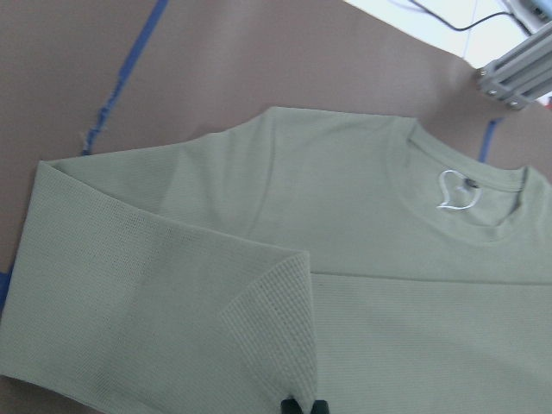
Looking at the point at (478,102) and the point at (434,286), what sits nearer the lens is the point at (434,286).
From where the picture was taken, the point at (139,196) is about 360 mm away.
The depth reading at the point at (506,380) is 422 mm.
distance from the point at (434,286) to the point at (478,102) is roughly 235 mm
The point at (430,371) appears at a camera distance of 401 mm.
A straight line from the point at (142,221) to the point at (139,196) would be 27 mm long.
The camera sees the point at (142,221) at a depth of 347 mm.
